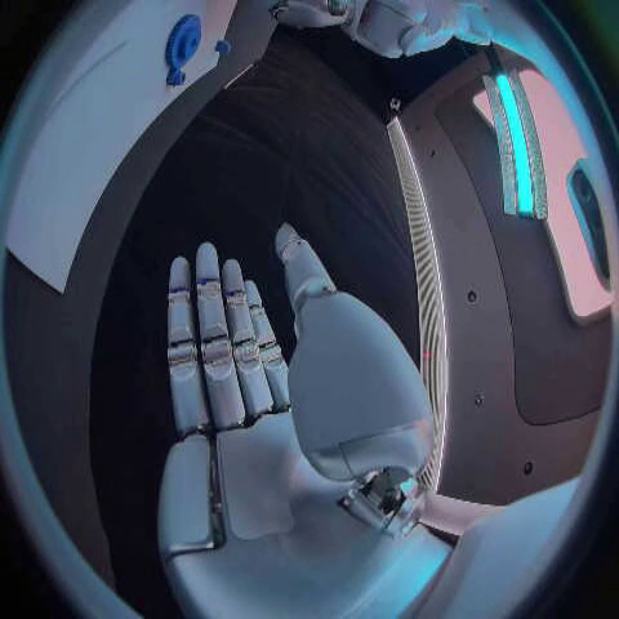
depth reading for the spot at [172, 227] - 428 mm
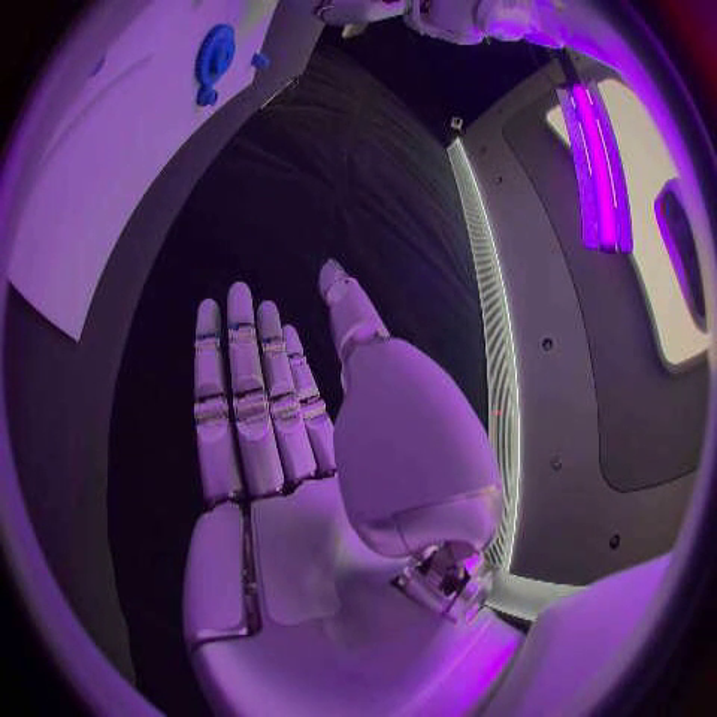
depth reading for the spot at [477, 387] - 1051 mm
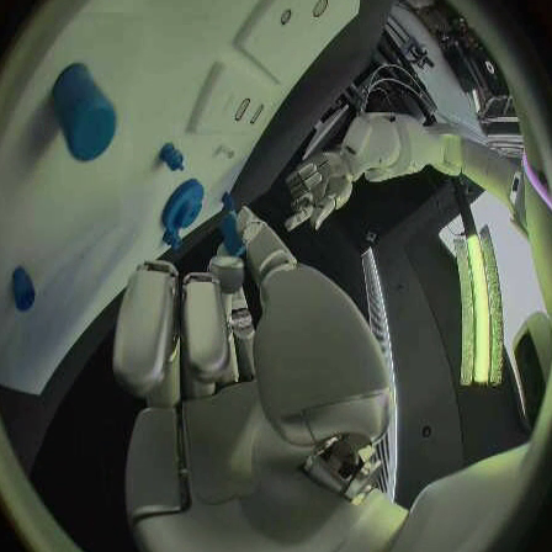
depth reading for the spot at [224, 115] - 122 mm
